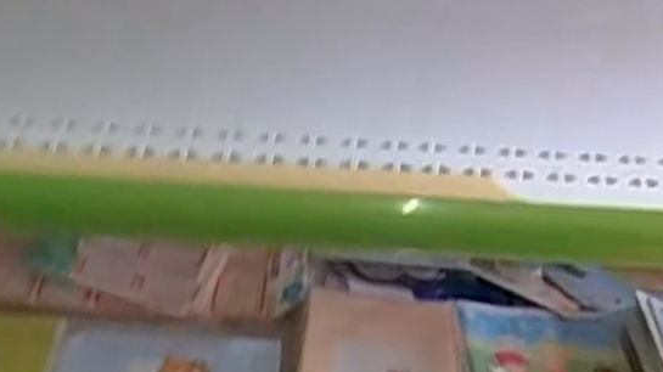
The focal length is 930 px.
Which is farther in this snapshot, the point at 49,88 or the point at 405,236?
the point at 49,88

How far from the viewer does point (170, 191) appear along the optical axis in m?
0.512

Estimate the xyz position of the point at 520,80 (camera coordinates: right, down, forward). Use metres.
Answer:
(0.172, -0.096, 0.839)

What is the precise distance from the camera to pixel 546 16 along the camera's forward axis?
804mm

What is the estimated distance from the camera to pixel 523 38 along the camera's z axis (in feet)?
2.667

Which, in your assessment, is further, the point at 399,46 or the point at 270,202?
the point at 399,46

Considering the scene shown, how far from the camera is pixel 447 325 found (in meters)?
0.804

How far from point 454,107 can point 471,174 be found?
0.326 meters

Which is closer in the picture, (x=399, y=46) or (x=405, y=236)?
(x=405, y=236)

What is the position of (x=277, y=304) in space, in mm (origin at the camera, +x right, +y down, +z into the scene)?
(-46, 102, 816)

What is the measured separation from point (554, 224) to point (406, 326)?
29.5 cm

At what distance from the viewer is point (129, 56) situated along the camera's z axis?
856mm

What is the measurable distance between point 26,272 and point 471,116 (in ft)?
1.389

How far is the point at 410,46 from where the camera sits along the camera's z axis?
82.3 cm

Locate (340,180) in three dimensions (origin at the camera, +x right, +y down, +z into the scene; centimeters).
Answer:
(0.5, -0.4, 52.5)

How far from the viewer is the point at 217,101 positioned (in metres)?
0.881

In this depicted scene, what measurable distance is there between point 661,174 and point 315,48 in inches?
14.71

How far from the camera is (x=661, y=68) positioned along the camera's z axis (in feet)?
2.747

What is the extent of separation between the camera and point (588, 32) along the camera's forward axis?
2.675 feet

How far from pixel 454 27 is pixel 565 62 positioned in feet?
0.358

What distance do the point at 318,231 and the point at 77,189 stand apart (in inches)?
5.24
